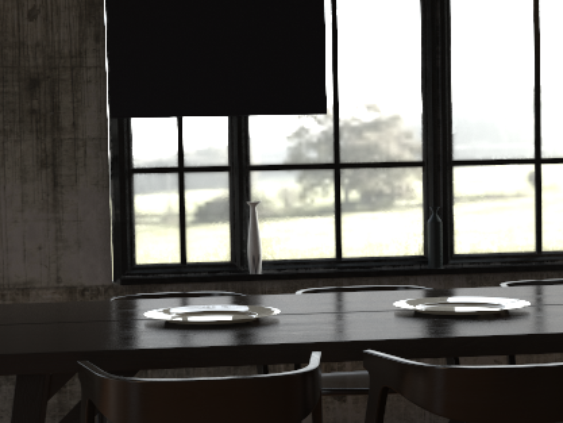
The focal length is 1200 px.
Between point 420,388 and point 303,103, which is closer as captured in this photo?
point 420,388

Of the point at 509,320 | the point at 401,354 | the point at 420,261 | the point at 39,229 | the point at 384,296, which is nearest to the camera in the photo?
the point at 401,354

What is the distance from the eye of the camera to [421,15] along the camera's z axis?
6955 mm

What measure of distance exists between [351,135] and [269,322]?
262 centimetres

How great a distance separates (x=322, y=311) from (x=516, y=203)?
261 centimetres

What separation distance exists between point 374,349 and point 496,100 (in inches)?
134

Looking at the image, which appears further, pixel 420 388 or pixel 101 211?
pixel 101 211

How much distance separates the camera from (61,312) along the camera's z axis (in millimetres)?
4914

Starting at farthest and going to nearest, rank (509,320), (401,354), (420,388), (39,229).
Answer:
(39,229) > (509,320) > (401,354) > (420,388)

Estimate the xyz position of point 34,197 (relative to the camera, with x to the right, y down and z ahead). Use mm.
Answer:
(-1361, -75, 6527)

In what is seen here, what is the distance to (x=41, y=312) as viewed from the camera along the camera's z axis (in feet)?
16.2

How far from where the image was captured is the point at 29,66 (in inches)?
256

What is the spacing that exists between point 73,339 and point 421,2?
3649 millimetres

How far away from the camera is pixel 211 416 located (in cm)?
331

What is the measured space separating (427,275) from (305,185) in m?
0.85

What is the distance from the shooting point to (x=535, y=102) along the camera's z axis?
7068 millimetres

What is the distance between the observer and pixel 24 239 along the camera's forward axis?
652cm

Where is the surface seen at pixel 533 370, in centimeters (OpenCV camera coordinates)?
(72, 45, 344)

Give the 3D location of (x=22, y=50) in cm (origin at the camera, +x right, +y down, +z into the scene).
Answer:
(-142, -88, 650)

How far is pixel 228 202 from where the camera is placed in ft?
22.3

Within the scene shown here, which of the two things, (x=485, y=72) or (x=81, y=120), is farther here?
(x=485, y=72)

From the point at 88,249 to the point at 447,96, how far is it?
2.23 meters

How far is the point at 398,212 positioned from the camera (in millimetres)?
6963
